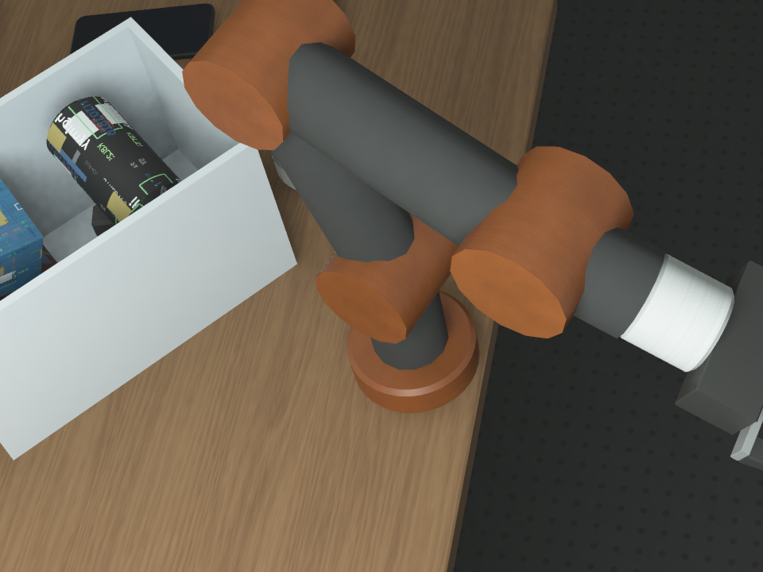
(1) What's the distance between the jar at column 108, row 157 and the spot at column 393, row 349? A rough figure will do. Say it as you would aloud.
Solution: Twenty-nine centimetres.
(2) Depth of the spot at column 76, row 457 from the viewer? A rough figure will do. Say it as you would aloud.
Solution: One hundred twenty-seven centimetres.
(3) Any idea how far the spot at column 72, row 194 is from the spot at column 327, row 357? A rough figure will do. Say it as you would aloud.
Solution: Thirty centimetres.
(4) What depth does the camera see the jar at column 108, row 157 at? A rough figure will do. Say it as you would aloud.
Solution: One hundred twenty-five centimetres.
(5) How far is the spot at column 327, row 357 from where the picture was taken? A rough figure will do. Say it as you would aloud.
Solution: One hundred twenty-nine centimetres.
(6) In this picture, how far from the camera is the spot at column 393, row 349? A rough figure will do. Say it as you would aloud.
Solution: One hundred twenty centimetres.
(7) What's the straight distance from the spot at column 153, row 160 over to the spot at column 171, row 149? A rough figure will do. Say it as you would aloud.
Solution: Nineteen centimetres.
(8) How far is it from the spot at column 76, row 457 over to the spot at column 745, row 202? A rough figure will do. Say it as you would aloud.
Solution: One hundred fifteen centimetres.
